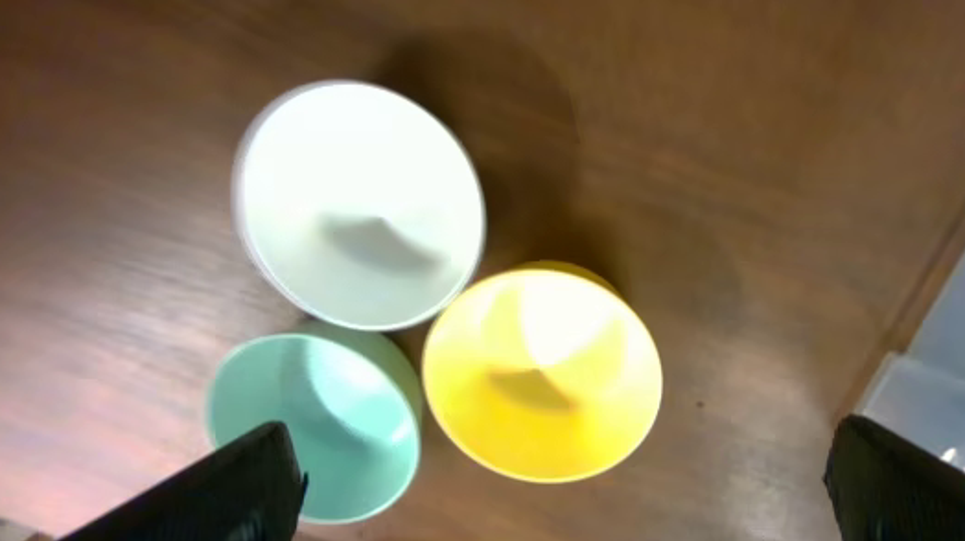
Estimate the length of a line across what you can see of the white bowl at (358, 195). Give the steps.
Physical span ≈ 12.2 cm
Edge pixels: (360, 83), (360, 328)
Span in the image = 328 − 83 = 245 px
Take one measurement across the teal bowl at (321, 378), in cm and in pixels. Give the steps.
Physical span ≈ 12.1 cm
Edge pixels: (242, 344), (409, 482)
Span in the image = √((409 − 242)² + (482 − 344)²) = 217 px
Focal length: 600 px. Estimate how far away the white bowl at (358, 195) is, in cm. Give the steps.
Depth = focal length × physical span / span in the image = 600 × 12.2 / 245 = 29.9 cm
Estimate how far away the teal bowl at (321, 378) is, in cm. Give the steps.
Depth = focal length × physical span / span in the image = 600 × 12.1 / 217 = 33.5 cm
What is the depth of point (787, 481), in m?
0.356
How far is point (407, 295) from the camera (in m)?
0.311
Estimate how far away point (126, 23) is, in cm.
31.1
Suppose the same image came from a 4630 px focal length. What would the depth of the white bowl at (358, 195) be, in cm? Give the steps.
Depth = focal length × physical span / span in the image = 4630 × 12.2 / 245 = 230.6 cm
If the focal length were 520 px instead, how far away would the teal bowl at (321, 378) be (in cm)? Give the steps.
Depth = focal length × physical span / span in the image = 520 × 12.1 / 217 = 29.0 cm
